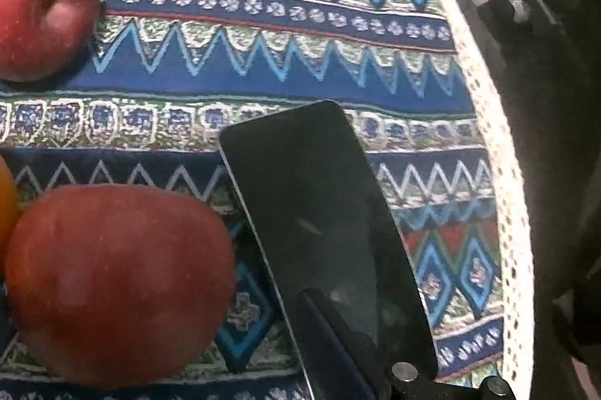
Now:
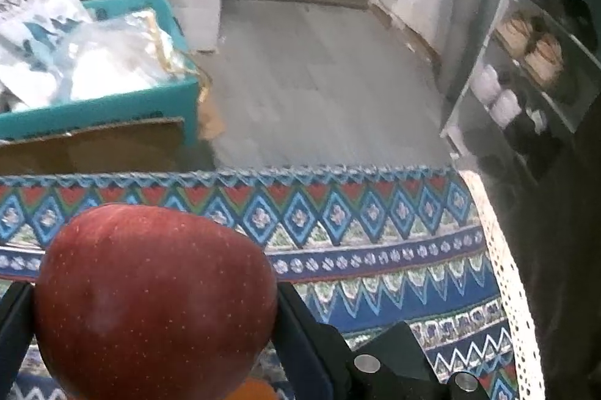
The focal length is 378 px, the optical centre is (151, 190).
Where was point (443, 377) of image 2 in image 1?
[391, 205]
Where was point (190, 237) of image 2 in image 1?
moved
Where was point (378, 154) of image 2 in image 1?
out of view
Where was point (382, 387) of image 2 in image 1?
on the gripper
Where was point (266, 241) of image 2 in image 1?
out of view
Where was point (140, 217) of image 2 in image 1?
moved
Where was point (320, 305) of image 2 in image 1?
[188, 49]
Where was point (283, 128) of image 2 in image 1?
out of view
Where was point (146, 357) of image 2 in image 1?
moved
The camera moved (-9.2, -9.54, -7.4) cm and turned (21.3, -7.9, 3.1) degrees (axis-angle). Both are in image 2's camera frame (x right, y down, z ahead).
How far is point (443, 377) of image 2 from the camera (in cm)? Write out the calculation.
In image 1: (391, 205)
Lens distortion: too large to triangulate
Estimated depth ≈ 20.7 cm
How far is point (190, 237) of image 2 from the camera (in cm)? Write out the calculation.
In image 1: it moved, so can't triangulate
Estimated depth ≈ 9.0 cm
